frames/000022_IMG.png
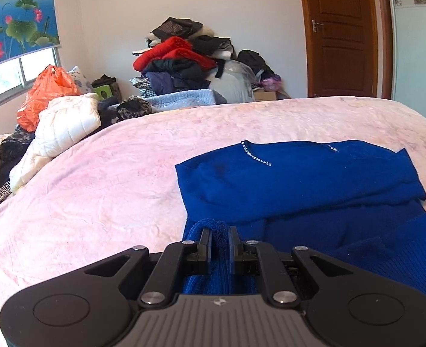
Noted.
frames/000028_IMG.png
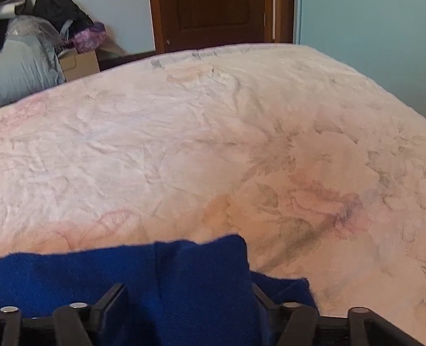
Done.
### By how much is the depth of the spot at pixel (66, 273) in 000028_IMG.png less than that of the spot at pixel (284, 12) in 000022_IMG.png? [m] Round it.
1.7

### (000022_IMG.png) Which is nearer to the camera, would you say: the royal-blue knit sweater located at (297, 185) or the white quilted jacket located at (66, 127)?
royal-blue knit sweater

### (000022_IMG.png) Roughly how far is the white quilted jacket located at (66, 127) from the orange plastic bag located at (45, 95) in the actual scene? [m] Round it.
0.4

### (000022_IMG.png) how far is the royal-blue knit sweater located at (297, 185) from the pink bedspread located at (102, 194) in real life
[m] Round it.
0.4

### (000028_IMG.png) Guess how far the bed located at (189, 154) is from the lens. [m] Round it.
0.3

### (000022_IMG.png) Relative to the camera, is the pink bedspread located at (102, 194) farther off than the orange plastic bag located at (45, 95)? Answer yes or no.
No.

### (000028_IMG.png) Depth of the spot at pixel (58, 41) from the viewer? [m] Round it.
1.5

